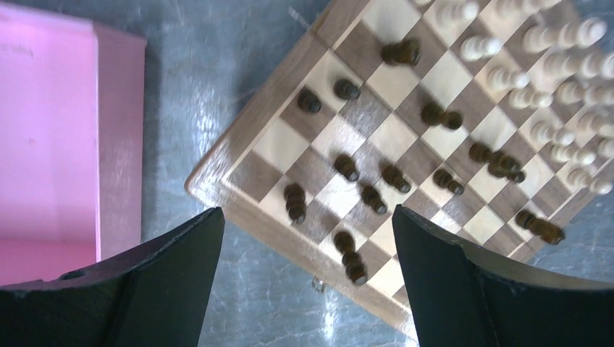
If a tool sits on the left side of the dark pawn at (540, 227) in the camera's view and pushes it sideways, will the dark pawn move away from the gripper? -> yes
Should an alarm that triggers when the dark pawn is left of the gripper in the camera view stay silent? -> yes
